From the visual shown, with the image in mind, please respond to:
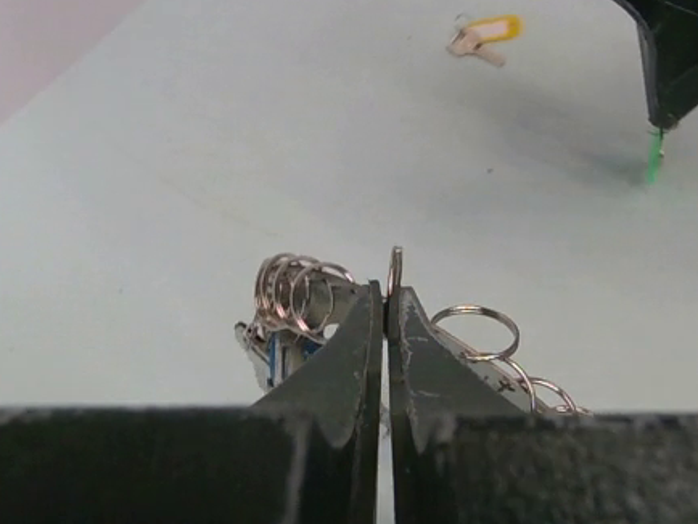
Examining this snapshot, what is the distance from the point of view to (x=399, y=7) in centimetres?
54.4

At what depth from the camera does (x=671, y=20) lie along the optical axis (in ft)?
0.887

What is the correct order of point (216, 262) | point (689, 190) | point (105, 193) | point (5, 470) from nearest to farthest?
point (5, 470) → point (689, 190) → point (216, 262) → point (105, 193)

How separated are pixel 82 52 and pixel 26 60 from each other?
0.181 ft

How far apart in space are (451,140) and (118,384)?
29.4 centimetres

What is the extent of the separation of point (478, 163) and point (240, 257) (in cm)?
18.7

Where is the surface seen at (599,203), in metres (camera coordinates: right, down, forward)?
(0.164, -0.038, 0.401)

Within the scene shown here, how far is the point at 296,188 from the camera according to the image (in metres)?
0.485

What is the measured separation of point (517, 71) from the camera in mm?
471

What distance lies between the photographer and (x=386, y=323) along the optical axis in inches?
4.83

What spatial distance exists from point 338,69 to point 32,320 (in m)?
0.316

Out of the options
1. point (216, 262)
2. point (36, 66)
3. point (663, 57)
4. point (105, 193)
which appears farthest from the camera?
point (36, 66)

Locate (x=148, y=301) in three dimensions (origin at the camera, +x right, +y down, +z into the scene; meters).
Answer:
(-0.148, 0.029, 0.479)

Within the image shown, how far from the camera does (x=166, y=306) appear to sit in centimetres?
47.2

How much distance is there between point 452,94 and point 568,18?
11.3 cm

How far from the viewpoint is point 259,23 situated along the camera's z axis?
23.31 inches

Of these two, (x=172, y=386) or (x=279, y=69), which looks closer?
(x=172, y=386)

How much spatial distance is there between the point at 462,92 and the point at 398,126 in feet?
0.186

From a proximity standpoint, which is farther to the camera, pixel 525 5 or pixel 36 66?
pixel 36 66

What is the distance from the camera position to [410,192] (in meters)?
0.451

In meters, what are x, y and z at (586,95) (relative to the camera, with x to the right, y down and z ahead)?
(0.173, -0.122, 0.441)

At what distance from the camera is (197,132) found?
1.800 feet
